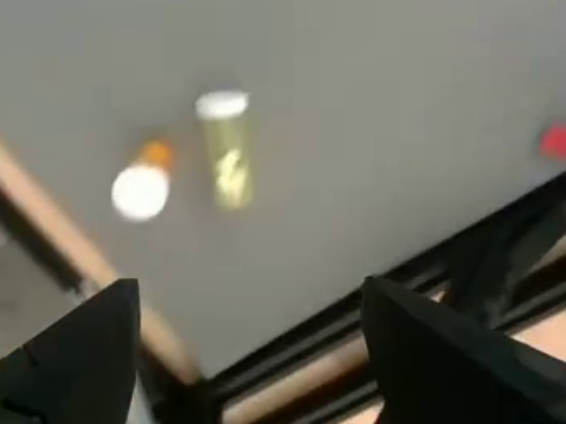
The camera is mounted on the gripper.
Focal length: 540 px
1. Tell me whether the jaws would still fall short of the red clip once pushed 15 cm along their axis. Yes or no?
Yes.
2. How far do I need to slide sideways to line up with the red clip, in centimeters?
Right by 18.3 cm.
